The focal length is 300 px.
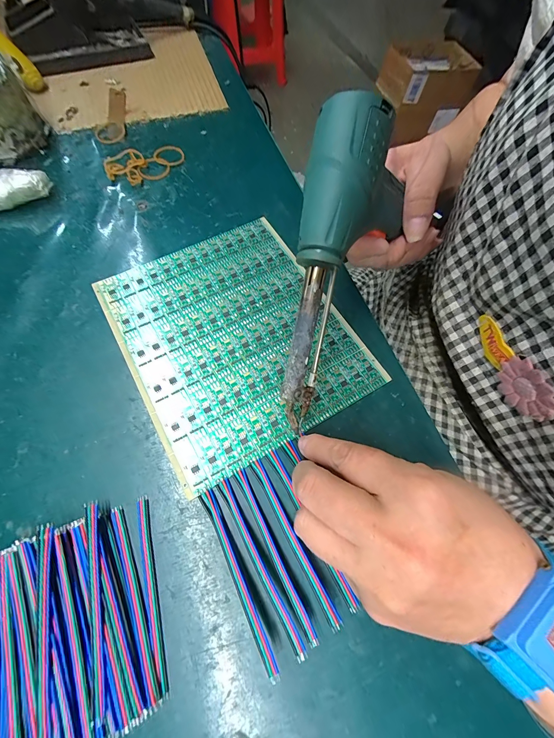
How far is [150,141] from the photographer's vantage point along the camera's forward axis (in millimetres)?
331

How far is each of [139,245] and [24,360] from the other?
0.133 meters

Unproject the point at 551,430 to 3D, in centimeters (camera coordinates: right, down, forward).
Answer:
(15.9, 3.6, 17.0)

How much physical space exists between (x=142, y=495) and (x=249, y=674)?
113 mm

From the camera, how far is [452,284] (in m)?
0.218

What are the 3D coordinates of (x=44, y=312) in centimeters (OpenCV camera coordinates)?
(-18.6, -4.5, 23.8)

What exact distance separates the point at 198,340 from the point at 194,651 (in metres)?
0.191

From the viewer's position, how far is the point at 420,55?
5.087 feet

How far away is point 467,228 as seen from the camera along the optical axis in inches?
7.91

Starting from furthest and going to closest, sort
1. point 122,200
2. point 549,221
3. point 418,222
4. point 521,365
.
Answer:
point 122,200
point 418,222
point 521,365
point 549,221

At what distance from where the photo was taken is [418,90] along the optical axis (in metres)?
1.404

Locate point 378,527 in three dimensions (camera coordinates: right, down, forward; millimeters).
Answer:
(41, 64, 119)

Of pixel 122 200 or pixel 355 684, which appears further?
pixel 122 200

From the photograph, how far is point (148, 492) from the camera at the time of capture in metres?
0.188

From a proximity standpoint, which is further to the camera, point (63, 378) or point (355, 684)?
point (63, 378)

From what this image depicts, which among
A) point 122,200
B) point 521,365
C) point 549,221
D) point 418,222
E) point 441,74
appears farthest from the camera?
point 441,74

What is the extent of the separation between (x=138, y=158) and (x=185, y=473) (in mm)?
318

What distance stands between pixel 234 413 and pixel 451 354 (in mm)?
168

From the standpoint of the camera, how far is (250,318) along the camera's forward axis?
242mm

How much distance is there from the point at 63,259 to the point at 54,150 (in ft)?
0.508

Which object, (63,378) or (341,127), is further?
(63,378)

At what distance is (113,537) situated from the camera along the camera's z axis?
17.5cm

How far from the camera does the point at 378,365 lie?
227mm
